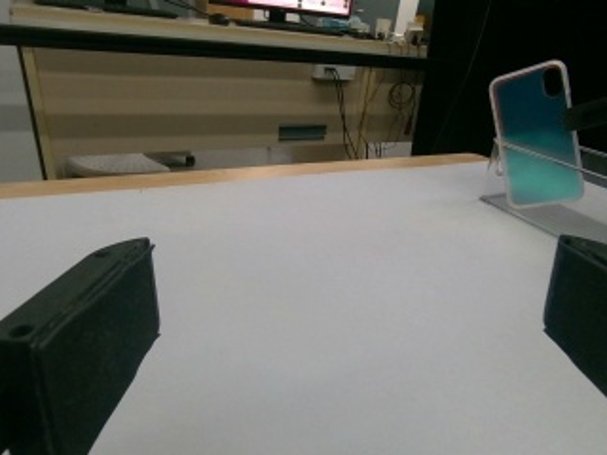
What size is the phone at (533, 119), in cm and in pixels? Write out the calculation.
True span ≈ 14.3 cm
Endpoints: (525, 68), (546, 203)
Span in the image = sqrt((546 - 525)^2 + (203 - 68)^2) = 137 px
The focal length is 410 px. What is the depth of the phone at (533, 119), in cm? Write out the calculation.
Depth = focal length * true span / span in the image = 410 * 14.3 / 137 = 42.8 cm
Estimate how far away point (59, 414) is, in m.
0.060
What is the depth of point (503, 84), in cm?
44.2
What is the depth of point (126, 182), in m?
0.475
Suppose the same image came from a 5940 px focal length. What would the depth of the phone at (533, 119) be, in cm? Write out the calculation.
Depth = focal length * true span / span in the image = 5940 * 14.3 / 137 = 620.0 cm
